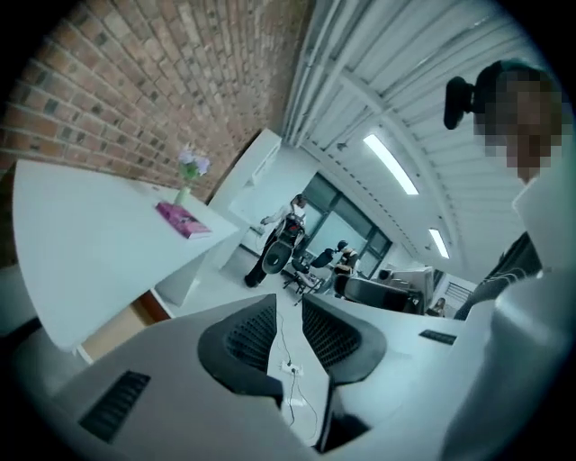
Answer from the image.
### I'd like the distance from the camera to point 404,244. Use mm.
4125

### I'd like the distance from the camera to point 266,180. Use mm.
3172

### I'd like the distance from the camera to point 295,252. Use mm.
3824

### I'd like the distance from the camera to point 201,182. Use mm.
1333

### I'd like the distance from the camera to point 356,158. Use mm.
2735

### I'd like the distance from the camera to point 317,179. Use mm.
3773

